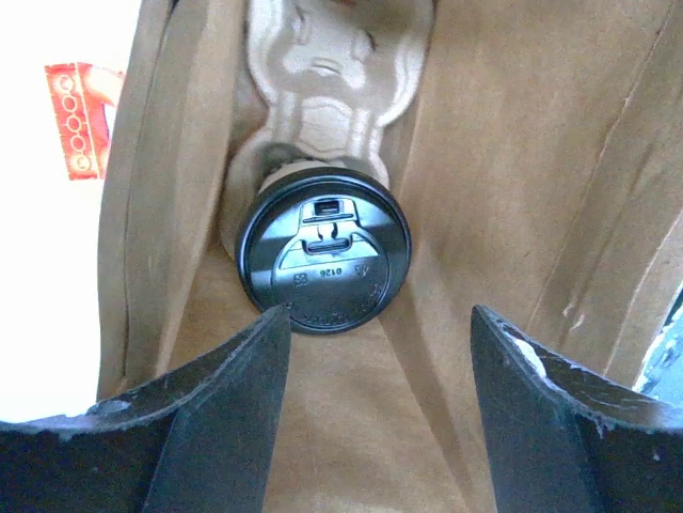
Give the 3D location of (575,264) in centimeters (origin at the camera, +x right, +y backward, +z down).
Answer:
(7.6, -14.4, 0.3)

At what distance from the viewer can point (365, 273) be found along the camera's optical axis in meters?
0.23

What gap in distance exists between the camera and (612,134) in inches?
5.39

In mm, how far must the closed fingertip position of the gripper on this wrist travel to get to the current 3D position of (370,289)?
81

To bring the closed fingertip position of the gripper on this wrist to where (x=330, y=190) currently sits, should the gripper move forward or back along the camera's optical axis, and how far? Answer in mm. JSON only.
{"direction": "forward", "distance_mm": 59}

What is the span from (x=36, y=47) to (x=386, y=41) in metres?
0.34

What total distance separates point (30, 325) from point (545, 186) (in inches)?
21.50

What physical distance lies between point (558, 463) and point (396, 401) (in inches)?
5.60

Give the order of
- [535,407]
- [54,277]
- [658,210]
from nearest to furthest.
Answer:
1. [535,407]
2. [658,210]
3. [54,277]

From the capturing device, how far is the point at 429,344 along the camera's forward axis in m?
0.22

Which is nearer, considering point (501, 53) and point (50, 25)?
point (501, 53)

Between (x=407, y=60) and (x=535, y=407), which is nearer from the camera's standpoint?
(x=535, y=407)

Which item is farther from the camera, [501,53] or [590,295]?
[501,53]

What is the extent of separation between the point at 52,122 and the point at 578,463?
502mm

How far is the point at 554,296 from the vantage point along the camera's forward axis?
15.1cm

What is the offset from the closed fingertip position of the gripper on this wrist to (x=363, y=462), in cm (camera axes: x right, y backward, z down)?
(-0.4, -2.4, 5.8)

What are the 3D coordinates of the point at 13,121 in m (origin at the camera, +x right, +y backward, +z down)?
(-0.303, -0.455, -0.126)

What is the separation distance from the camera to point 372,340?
9.84 inches

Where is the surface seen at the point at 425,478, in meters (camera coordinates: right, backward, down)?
(0.031, -0.169, 0.082)

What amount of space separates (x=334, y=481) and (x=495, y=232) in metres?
0.11

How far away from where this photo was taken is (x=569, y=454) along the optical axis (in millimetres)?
66

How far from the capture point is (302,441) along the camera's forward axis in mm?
177

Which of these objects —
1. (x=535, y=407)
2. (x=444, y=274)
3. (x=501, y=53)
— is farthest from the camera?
(x=444, y=274)

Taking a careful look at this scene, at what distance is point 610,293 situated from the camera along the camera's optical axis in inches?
5.07

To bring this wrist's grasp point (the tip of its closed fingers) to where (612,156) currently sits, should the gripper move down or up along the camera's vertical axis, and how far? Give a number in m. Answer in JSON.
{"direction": "up", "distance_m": 0.050}

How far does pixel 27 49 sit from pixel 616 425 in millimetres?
527

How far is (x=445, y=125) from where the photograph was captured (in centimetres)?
23.4
